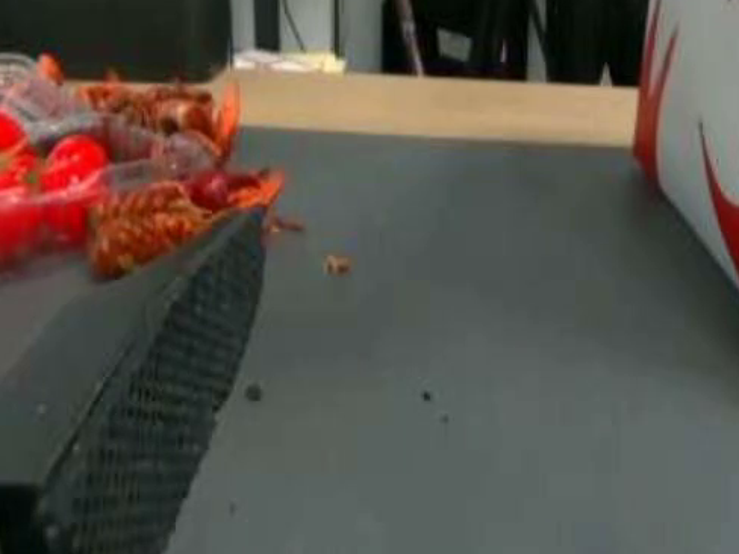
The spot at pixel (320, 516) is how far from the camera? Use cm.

21.4 cm.

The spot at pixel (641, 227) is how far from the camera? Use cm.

39.0 cm.

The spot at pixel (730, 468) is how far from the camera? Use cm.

21.6 cm.

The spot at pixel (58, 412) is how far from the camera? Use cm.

8.4 cm.

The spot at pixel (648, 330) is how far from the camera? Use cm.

29.1 cm.

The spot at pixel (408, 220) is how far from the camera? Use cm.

41.2 cm.

